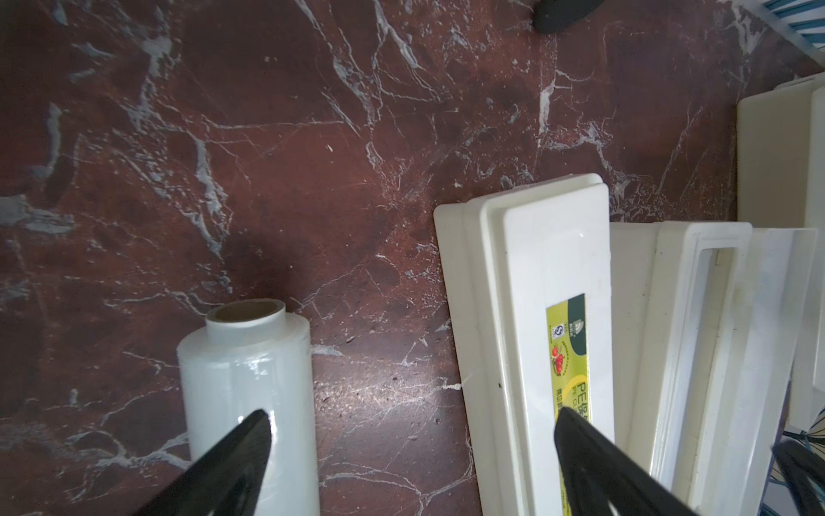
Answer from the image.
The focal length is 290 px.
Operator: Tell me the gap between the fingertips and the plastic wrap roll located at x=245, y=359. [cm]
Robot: 9.7 cm
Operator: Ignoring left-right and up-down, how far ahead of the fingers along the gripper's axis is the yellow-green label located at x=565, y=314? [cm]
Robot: 7.6 cm
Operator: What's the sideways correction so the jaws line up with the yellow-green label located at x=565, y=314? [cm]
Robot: 9.1 cm to the right
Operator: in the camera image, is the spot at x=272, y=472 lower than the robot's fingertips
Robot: yes
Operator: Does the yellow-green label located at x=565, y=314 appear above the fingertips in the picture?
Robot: yes
